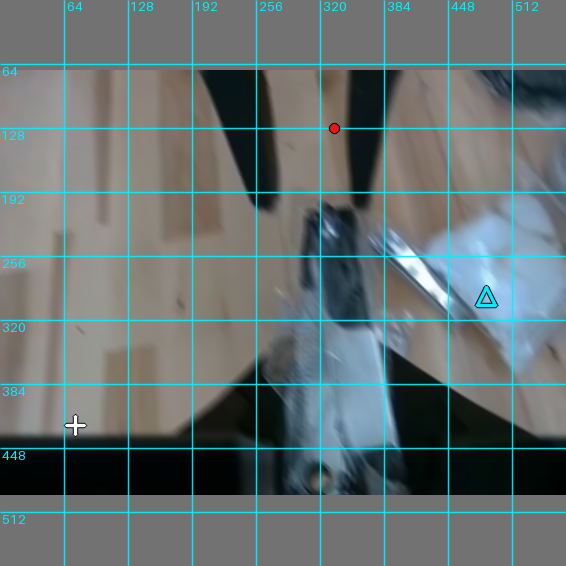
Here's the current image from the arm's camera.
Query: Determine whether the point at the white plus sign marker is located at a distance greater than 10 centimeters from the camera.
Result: Yes.
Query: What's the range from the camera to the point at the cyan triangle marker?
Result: About 23 centimeters.
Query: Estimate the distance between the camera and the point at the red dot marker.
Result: About 31 centimeters.
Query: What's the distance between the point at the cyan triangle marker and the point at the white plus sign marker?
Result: About 27 centimeters.
